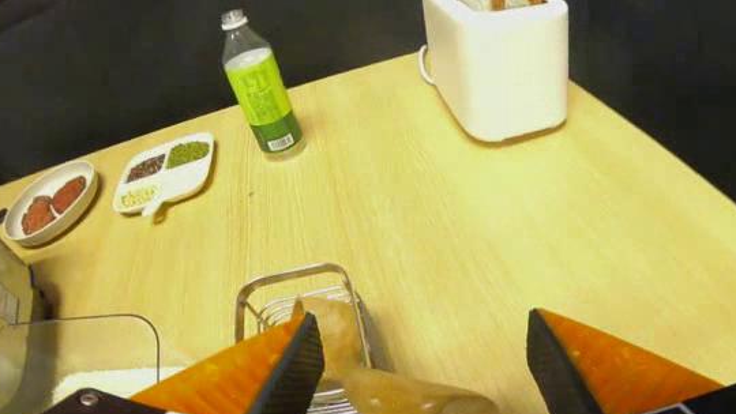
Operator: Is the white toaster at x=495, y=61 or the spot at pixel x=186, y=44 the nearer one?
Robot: The white toaster at x=495, y=61.
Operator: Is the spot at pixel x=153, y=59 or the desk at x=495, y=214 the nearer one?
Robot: The desk at x=495, y=214.
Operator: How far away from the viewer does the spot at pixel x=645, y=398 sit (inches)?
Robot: 3.2 in.
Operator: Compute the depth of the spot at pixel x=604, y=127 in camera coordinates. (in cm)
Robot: 41.6 cm.
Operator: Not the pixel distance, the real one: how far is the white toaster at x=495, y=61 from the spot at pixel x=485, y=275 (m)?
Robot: 0.218 m.
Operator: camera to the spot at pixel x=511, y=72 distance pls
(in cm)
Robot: 37.4 cm.
